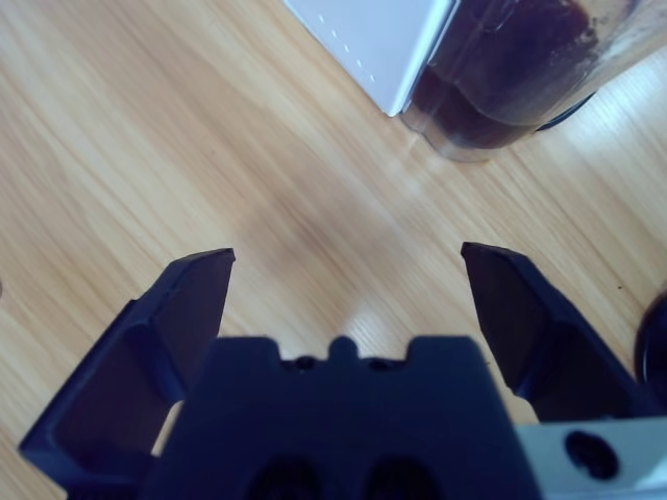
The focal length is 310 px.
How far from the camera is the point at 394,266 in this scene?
21.2 cm

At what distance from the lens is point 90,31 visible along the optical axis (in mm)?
203

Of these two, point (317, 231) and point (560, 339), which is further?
point (317, 231)

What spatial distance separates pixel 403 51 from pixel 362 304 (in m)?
0.146

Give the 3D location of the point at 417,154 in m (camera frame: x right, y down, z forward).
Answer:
(0.052, -0.077, 0.215)

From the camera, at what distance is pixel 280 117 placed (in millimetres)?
210

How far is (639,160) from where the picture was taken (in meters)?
0.223

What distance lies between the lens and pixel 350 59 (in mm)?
196

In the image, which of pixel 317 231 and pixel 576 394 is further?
pixel 317 231

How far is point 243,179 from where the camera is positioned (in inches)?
8.17

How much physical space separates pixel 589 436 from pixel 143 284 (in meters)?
0.230

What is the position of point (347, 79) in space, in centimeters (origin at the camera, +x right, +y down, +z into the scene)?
(0.4, -12.8, 21.3)

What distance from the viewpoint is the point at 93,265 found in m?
0.201

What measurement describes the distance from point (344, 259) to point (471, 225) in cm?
9.2

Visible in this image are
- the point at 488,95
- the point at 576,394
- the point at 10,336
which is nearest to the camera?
the point at 576,394

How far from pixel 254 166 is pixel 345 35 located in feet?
0.312

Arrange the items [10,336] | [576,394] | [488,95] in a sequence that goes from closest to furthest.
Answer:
[576,394], [488,95], [10,336]

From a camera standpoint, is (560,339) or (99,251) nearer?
(560,339)

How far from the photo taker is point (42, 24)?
20.1 cm

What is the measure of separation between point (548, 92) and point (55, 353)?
12.25 inches

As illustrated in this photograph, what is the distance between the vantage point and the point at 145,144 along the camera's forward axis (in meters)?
0.204

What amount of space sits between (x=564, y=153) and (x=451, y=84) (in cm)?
12.3

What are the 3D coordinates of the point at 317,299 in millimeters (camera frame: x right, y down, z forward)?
(-17, 23, 209)
